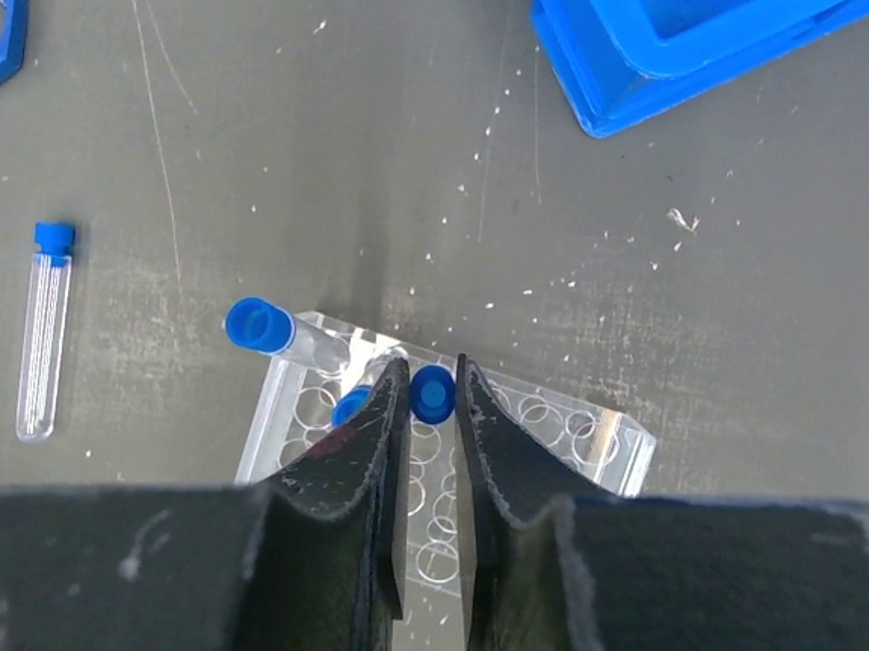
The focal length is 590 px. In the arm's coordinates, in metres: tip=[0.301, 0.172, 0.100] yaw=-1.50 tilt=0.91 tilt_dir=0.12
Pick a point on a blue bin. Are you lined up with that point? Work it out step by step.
Blue bin: at (627, 23)
Spot straight below the gripper: (436, 373)
Offset right in the image ≈ 0.046 m
Offset up in the image ≈ 0.088 m
Image right, in the arm's axes = (cos(yaw), sin(yaw)) = (cos(-1.50), sin(-1.50)) = (0.071, -0.997)
Image up, in the arm's axes = (-sin(yaw), cos(yaw)) = (0.997, 0.071)
Move = offset right × image right + offset up × image up = 0.046 × (0.071, -0.997) + 0.088 × (0.997, 0.071) = (0.091, -0.040) m
Target = tip + move = (0.301, 0.172) + (0.091, -0.040) = (0.392, 0.132) m
Distance to move = √(0.091² + (-0.040)²) = 0.099 m
Lined up (within 0.02 m)? 0.099 ≥ 0.02, so no
